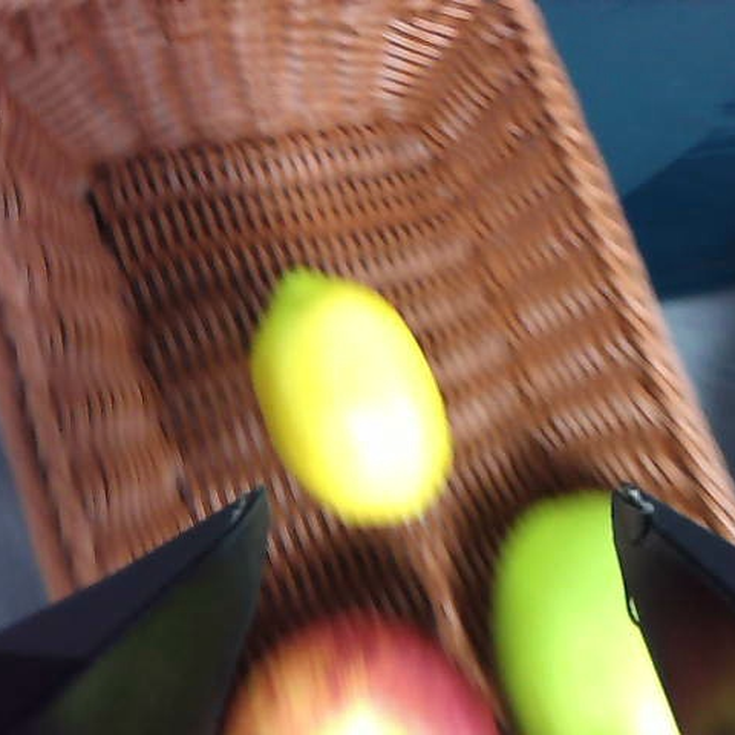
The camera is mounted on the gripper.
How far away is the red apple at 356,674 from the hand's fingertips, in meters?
about 0.072 meters
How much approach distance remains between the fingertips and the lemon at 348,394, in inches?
about 3.1 inches
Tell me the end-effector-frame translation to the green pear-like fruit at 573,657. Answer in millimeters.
34 millimeters to the right; 68 millimeters down; 44 millimeters forward
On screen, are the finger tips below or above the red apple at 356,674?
above
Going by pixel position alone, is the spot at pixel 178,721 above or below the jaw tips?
below
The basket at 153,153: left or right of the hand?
left
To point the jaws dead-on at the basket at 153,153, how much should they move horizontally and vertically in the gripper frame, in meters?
0.103 meters to the left; 0.056 meters up
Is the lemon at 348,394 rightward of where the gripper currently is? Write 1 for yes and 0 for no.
0
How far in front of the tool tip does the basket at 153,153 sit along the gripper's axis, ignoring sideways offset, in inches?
about 6.0 inches
